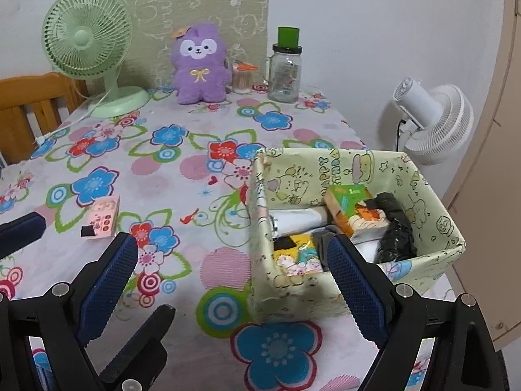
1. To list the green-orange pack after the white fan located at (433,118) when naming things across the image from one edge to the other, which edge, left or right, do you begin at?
Right
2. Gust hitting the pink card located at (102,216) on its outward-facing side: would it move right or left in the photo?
Right
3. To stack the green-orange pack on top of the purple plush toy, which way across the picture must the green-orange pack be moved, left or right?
Left
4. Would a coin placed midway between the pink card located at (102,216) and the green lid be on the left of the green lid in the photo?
Yes
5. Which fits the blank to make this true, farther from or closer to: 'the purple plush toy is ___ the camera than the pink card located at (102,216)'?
Farther from
